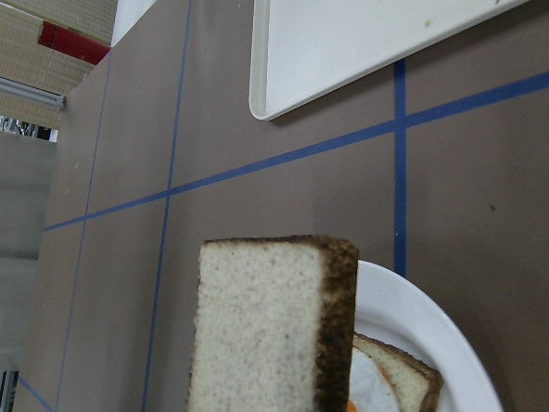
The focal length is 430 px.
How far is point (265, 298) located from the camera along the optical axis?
15.5 cm

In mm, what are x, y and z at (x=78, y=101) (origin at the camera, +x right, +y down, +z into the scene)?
(-545, -290, 1203)

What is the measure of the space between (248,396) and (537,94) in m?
0.239

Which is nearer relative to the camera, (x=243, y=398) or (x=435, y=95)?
(x=243, y=398)

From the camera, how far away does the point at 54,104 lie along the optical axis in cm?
128.7

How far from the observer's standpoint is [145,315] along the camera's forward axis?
62.9 cm

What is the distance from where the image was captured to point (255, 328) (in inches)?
6.13

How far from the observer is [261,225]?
44.8 cm

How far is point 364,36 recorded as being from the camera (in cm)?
37.5

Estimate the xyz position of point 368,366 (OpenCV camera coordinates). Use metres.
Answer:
(0.062, 0.105, 0.281)

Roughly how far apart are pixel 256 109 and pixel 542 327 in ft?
1.114

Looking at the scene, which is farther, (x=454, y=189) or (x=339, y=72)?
(x=339, y=72)

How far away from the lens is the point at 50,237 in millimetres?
1174

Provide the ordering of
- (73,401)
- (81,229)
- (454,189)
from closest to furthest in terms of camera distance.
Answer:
(454,189) → (73,401) → (81,229)

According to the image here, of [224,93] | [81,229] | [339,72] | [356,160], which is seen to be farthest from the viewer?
[81,229]

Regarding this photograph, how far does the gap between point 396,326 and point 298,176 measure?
18.2 cm

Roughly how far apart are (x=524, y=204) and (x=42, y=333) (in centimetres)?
112.6

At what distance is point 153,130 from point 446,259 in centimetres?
57.1

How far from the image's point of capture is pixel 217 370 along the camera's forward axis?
0.163 meters

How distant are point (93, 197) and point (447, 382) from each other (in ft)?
2.778

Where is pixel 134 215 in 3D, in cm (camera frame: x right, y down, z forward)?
(-23.7, 1.6, 72.9)

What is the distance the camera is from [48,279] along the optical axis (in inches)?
43.64

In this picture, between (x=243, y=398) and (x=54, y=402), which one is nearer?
(x=243, y=398)
